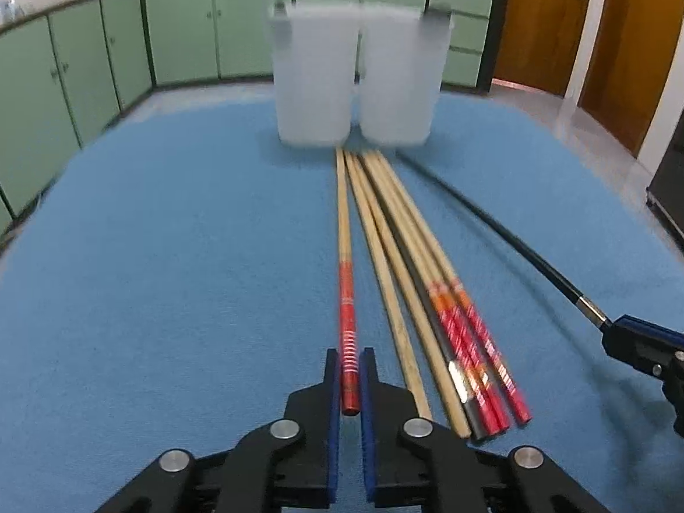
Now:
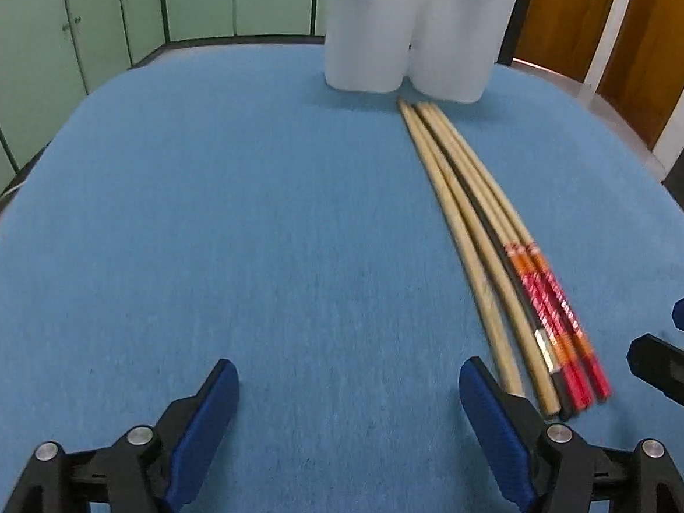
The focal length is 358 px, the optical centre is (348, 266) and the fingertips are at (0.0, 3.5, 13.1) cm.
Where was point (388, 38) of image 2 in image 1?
[330, 92]
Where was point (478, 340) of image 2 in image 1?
[394, 372]
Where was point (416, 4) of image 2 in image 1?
[352, 59]
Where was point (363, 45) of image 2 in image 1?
[306, 103]
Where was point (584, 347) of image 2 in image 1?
[502, 375]
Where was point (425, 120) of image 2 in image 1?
[366, 169]
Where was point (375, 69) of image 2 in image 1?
[321, 122]
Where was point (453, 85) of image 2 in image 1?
[399, 129]
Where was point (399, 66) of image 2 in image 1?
[345, 117]
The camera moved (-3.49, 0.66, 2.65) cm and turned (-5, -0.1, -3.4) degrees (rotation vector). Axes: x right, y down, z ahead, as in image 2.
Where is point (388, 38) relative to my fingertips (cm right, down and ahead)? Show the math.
In image 1: (330, 92)
Lens distortion: too large to triangulate
Estimated depth: about 22.7 cm
Right of the camera: about 3.0 cm
Down from the camera: about -17.1 cm
From the fingertips = (right, down, depth) - fingertips = (3.0, -17.1, 22.7) - (0.0, 3.5, 13.1) = (3.0, -20.6, 9.6) cm
Is that point where the fingertips would close? no
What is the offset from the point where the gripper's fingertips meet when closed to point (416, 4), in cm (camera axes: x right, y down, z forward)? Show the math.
In image 1: (352, 59)
Lens distortion: too large to triangulate
Estimated depth: about 20.8 cm
Right of the camera: about 5.0 cm
Down from the camera: about -19.3 cm
From the fingertips = (right, down, depth) - fingertips = (5.0, -19.3, 20.8) - (0.0, 3.5, 13.1) = (5.0, -22.8, 7.7) cm
Is that point where the fingertips would close? no
